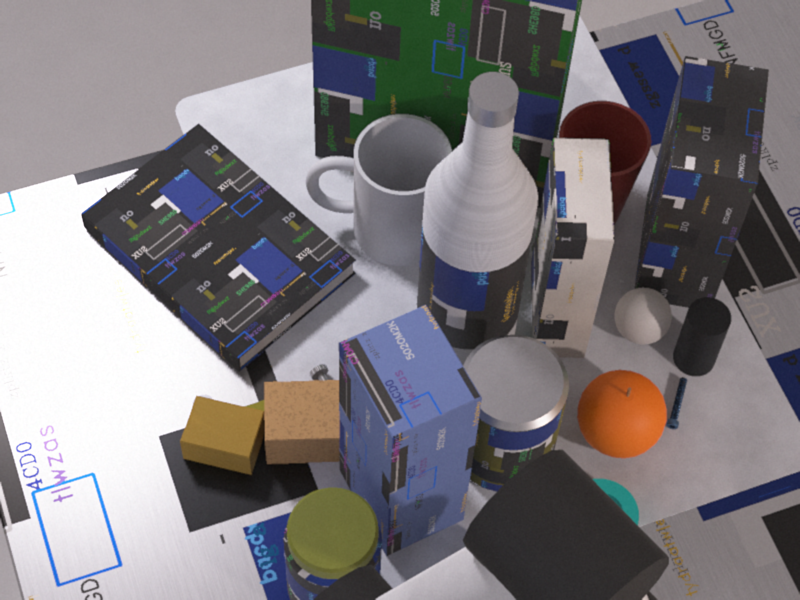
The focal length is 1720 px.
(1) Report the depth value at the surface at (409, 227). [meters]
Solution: Its depth is about 1.29m.
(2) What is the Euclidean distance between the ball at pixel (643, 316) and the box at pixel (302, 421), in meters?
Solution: Looks like 0.27m.
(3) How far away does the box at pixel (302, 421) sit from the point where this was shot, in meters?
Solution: Close to 1.22m.
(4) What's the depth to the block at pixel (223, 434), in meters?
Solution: 1.23m.
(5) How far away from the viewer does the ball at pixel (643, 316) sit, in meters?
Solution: 1.27m.
